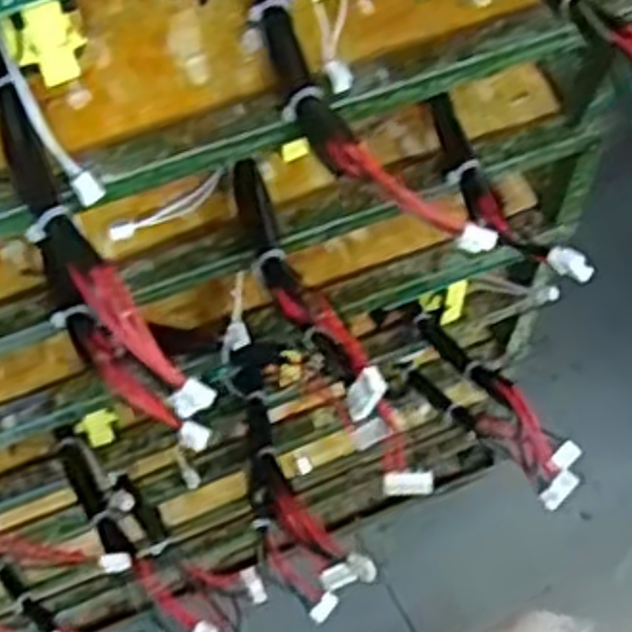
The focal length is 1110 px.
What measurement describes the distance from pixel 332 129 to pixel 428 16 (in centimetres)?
11.9

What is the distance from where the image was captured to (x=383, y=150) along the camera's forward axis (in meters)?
0.69

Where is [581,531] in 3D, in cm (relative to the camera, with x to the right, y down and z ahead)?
(33.2, 26.7, 140.4)

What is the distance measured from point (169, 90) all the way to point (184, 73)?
13 millimetres

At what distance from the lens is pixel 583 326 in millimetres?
1630

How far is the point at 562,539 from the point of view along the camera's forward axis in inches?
54.45

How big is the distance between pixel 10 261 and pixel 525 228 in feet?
1.22

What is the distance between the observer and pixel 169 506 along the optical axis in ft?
3.53

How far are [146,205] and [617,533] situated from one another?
92.6 cm

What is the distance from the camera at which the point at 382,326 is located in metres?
0.87

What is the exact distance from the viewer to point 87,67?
1.823ft

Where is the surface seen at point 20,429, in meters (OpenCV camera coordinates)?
(-0.190, 0.072, 0.728)

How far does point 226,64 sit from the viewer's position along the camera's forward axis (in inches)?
22.01

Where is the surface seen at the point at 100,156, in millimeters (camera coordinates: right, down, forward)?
(-102, -76, 524)

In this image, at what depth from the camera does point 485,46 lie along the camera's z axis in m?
0.57

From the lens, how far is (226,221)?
2.196ft

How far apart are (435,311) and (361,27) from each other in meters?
0.34
